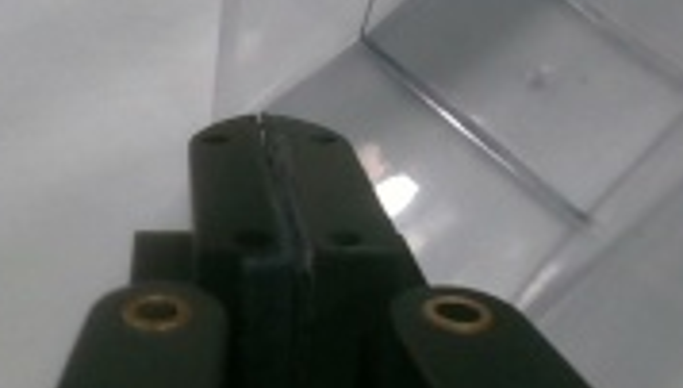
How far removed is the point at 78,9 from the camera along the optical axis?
159 millimetres

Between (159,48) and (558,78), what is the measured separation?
0.076 metres

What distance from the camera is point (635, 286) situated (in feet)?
0.488

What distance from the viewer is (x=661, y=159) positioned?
164 mm

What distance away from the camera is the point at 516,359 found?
0.078 metres

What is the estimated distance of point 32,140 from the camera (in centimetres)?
14.1

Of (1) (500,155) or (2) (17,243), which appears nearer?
(2) (17,243)

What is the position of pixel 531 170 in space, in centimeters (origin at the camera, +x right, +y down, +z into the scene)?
(3.3, -0.4, 15.7)

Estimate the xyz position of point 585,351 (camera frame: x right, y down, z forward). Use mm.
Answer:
(38, 26, 140)

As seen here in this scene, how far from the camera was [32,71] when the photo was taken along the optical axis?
0.490ft

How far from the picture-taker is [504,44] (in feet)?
0.567

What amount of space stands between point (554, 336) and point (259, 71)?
0.226 ft

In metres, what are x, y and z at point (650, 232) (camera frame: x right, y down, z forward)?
(0.053, 0.007, 0.155)

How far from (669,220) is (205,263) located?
99 millimetres

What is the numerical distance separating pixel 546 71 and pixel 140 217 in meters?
0.084

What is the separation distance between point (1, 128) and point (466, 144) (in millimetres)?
83

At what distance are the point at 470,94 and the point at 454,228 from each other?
3.0 centimetres

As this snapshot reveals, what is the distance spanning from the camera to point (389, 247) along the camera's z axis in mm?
90

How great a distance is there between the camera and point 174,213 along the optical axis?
13.9cm
